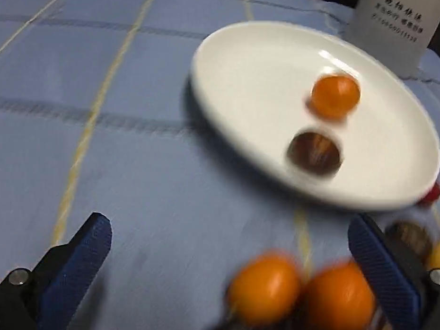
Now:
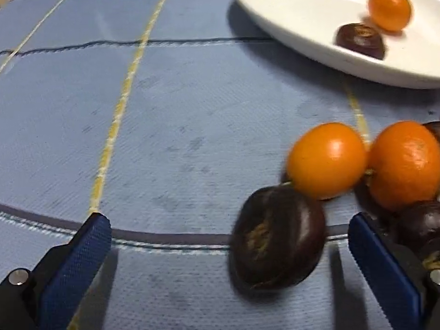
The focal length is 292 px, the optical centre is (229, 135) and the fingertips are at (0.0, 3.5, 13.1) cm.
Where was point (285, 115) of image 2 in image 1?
[229, 232]
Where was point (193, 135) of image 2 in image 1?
[138, 247]
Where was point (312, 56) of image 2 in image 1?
[263, 171]
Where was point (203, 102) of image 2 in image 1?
[148, 209]
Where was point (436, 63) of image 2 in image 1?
[389, 178]
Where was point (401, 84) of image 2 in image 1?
[349, 205]
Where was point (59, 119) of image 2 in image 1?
[3, 202]
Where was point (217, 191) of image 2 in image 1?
[160, 311]
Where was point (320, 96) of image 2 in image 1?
[267, 210]
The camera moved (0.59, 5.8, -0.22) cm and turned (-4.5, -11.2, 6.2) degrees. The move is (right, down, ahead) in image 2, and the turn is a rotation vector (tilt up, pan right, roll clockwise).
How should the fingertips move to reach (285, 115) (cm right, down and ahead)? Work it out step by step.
In image 1: (229, 232)
Lens distortion: small
Corrected for the turn = (229, 232) rotated by (4.5, 11.2, -6.2) degrees = (295, 205)
Shift in y = 205 - 115 = 90 px
Pixels from centre = 205 - 135 = 70 px
Depth = (focal length * move down - pixels from centre * move ahead) / shift = (292 * 5.8 - 70 * (-0.22)) / 90 = (1693.6 - (-15.4)) / 90 = 1709 / 90 = 19.0 cm
Right of the camera = (x - centre x) * depth / focal length = (285 - 229) * 19.0 / 292 = 3.6 cm
Down from the camera = (y - centre y) * depth / focal length = (115 - 135) * 19.0 / 292 = -1.3 cm
From the fingertips = (right, down, depth) - fingertips = (3.6, -1.3, 19.0) - (0.0, 3.5, 13.1) = (3.6, -4.8, 5.9) cm
Between the fingers? no
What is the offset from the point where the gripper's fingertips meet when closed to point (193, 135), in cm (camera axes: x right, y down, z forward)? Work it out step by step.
In image 1: (138, 247)
Lens distortion: too large to triangulate
Depth by eye: about 17.1 cm
Right of the camera = (x - centre x) * depth / focal length = (193 - 229) * 17.1 / 292 = -2.1 cm
Down from the camera = (y - centre y) * depth / focal length = (135 - 135) * 17.1 / 292 = 0.0 cm
From the fingertips = (right, down, depth) - fingertips = (-2.1, 0.0, 17.1) - (0.0, 3.5, 13.1) = (-2.1, -3.5, 4.0) cm
Between the fingers? no
